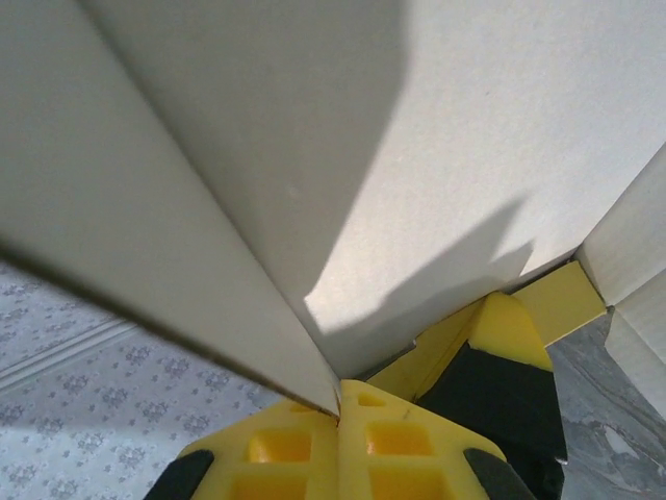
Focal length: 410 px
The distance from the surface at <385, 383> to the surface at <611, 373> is 0.129 metres.
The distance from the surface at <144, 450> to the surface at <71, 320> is 0.277 metres.
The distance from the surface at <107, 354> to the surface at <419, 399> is 0.824 metres.
